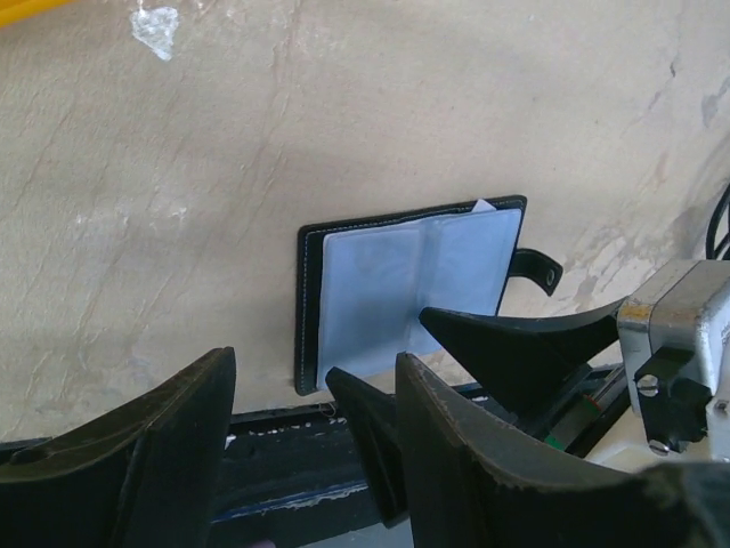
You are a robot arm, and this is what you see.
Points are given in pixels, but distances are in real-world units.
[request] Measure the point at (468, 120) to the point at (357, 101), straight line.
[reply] Taking depth into account, the point at (468, 120) and the point at (357, 101) are 7.2 centimetres apart.
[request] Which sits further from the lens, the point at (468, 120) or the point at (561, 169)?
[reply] Between the point at (468, 120) and the point at (561, 169), the one that lies farther from the camera is the point at (561, 169).
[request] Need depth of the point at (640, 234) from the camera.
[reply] The picture puts the point at (640, 234) at a depth of 43.0 centimetres.
